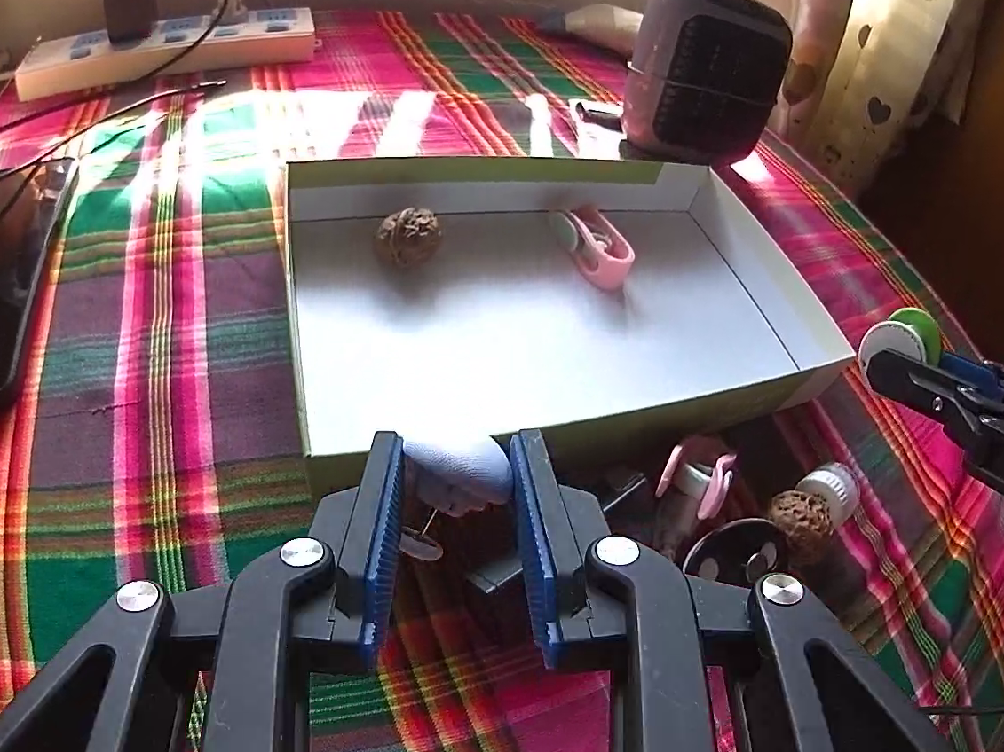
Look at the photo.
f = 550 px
Question: With image x growing to the right, if the target is the pink clip at (601, 254) and the gripper is at the walnut at (409, 235), is the error (target x minus gripper x) negative or positive?
Answer: Positive

Question: If the pink clip at (601, 254) slides left in the image, does the sideways gap between it and the power strip at (271, 35) get smaller?
Answer: Yes

